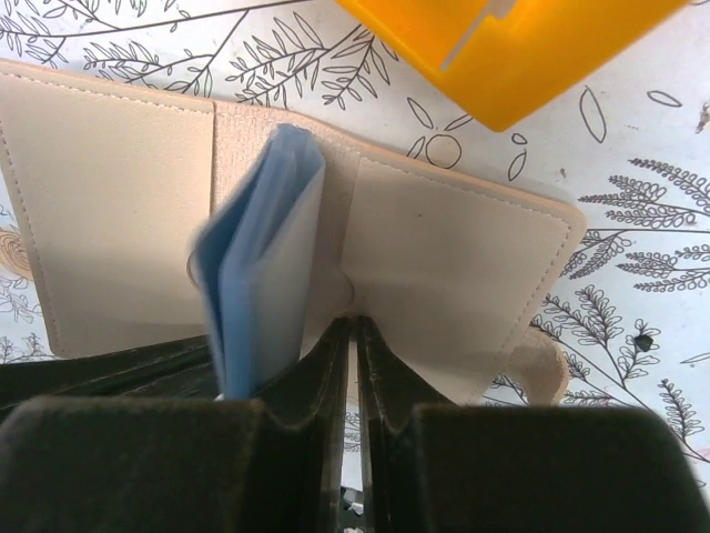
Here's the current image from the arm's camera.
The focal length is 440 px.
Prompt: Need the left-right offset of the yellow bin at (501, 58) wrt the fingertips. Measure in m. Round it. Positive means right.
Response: +0.02

